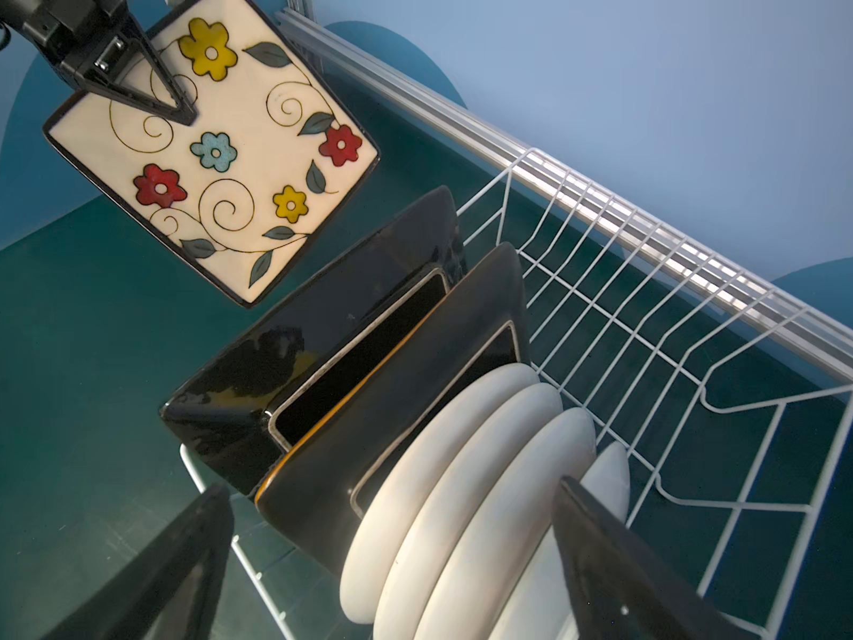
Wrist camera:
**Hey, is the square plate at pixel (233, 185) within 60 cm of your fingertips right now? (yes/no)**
Yes

